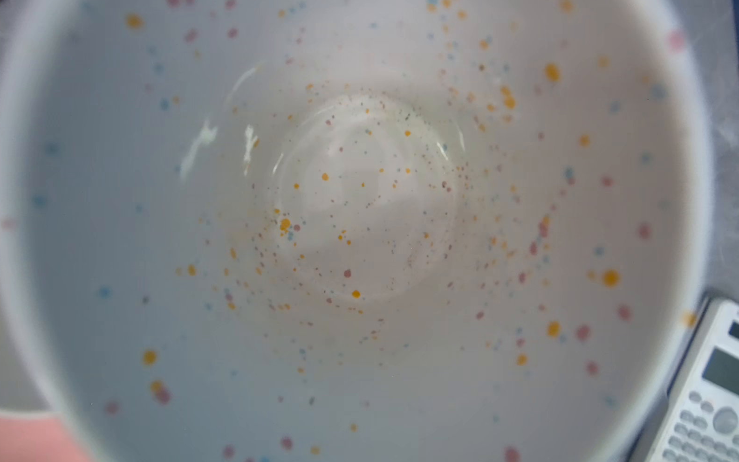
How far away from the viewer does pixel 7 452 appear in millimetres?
198

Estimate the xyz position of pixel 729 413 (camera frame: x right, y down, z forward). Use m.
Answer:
(0.256, 0.121, 0.219)

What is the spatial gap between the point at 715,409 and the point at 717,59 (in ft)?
0.75

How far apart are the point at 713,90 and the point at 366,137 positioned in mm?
253

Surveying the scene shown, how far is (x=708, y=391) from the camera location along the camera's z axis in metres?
0.22

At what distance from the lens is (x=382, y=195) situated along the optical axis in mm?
153

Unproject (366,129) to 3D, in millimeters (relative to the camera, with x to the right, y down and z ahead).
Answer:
(-2, -46, 149)

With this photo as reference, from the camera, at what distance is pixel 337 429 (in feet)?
0.28

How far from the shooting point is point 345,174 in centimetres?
15.1

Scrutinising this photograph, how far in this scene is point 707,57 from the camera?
0.675 ft

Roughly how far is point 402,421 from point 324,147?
0.364 ft

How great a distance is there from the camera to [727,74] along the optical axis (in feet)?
0.68

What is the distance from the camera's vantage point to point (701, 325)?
21.7 cm

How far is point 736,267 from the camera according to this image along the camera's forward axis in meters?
0.22

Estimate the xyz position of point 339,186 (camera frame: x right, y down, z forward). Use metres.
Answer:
(-0.014, -0.020, 0.152)

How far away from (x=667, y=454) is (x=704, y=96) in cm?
23.3

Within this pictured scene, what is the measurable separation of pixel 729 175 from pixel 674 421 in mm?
166
